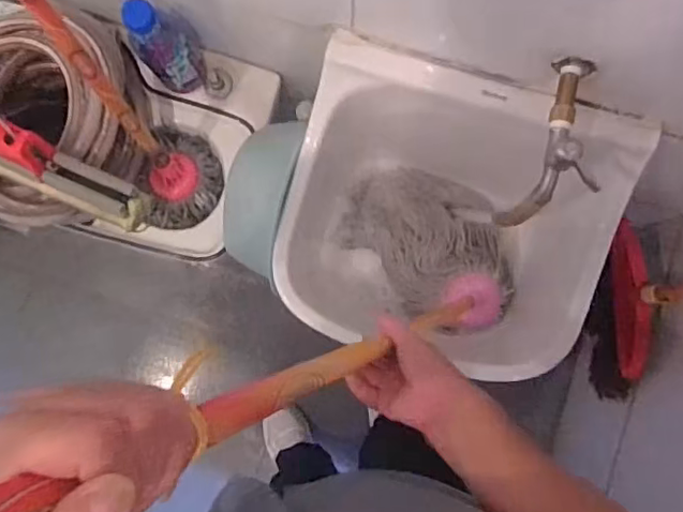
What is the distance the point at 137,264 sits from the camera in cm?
130.9

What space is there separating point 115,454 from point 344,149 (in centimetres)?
83.3

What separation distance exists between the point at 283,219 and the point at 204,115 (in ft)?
0.827

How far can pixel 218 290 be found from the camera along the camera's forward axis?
4.082 feet

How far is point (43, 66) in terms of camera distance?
1.008 meters

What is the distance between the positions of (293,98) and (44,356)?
0.823m

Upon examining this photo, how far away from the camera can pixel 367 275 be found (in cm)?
102.6

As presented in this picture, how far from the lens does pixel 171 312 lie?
129.7cm

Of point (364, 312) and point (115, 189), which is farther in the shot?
point (364, 312)

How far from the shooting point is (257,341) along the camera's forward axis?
1.285 meters

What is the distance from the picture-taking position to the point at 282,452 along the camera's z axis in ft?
4.046

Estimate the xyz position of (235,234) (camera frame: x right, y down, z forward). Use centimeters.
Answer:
(-15.4, -3.1, 90.8)

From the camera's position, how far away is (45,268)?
134.0 centimetres

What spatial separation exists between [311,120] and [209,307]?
555mm

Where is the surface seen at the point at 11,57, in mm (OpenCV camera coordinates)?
(-502, -302, 956)

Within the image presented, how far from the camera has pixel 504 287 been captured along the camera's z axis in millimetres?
1019

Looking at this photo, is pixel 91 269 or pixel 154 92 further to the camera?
pixel 91 269

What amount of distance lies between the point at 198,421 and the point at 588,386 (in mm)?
965

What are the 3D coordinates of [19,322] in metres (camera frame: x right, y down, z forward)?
(-0.711, 0.148, 1.363)

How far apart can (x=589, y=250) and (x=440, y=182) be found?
28.2 cm

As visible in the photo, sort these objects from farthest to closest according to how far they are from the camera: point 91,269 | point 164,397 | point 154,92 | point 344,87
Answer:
point 91,269 > point 154,92 > point 344,87 > point 164,397

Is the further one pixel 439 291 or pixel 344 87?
pixel 439 291

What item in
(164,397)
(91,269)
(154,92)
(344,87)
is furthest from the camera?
(91,269)
